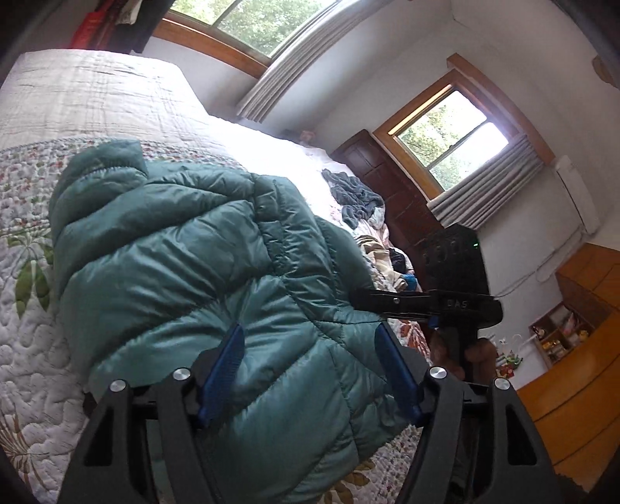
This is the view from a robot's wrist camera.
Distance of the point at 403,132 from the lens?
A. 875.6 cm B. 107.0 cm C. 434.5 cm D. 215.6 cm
D.
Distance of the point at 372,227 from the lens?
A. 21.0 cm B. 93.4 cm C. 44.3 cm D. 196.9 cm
D.
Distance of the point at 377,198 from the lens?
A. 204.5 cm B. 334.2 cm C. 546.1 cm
A.
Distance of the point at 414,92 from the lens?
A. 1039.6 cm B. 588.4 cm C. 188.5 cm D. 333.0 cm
C.
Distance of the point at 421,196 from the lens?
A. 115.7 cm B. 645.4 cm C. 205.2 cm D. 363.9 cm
C.
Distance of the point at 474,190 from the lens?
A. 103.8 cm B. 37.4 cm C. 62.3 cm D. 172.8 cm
D.
